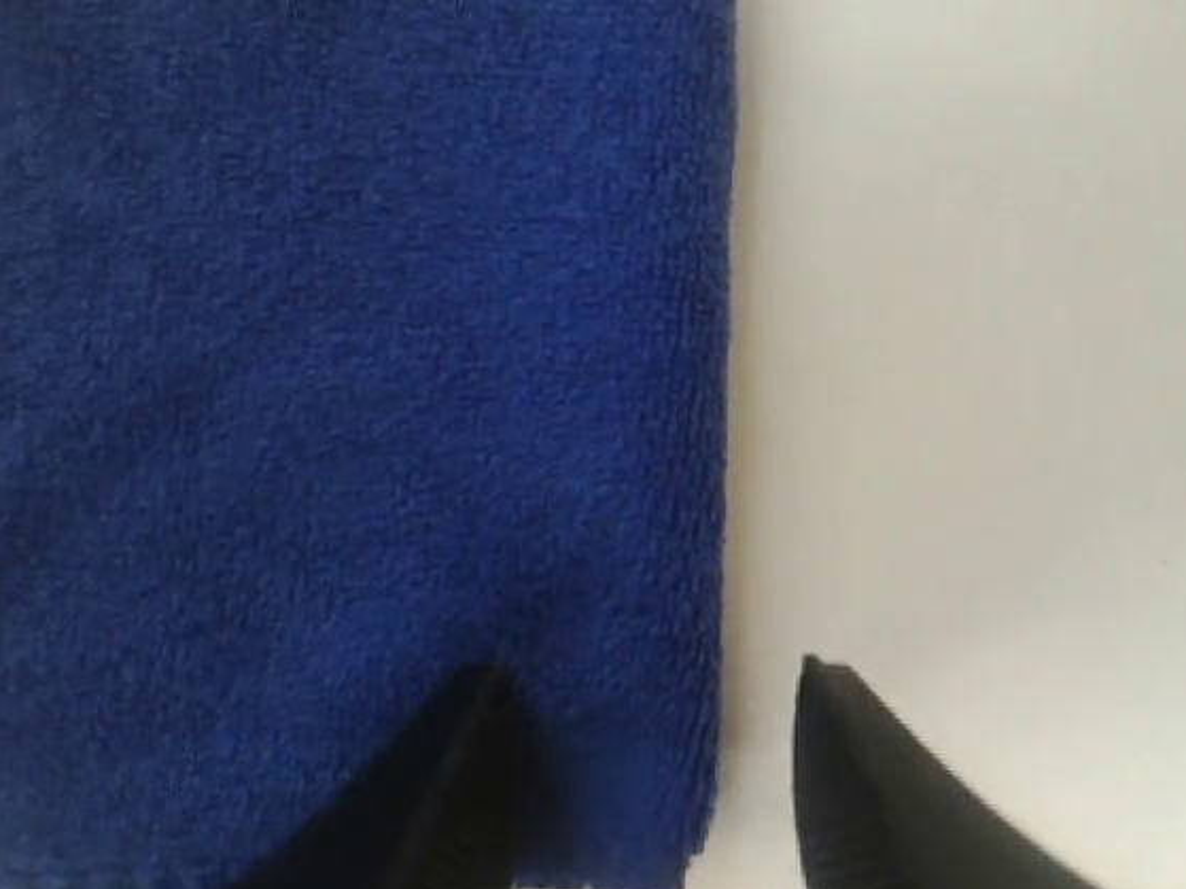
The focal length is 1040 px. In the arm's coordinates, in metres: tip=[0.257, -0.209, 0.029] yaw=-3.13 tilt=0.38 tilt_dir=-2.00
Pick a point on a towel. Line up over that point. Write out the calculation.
Towel: at (346, 285)
Spot straight below the gripper: (643, 727)
Offset right in the image ≈ -0.035 m
Offset up in the image ≈ 0.053 m
Image right, in the arm's axes = (cos(yaw), sin(yaw)) = (cos(-3.13), sin(-3.13)) = (-1.000, -0.012)
Image up, in the arm's axes = (-sin(yaw), cos(yaw)) = (0.012, -1.000)
Move = offset right × image right + offset up × image up = -0.035 × (-1.000, -0.012) + 0.053 × (0.012, -1.000) = (0.036, -0.053) m
New position = tip + move = (0.257, -0.209) + (0.036, -0.053) = (0.293, -0.262) m
Length of the move = √(0.036² + (-0.053)²) = 0.064 m
Lined up before moving (within 0.02 m)? 0.064 ≥ 0.02, so no
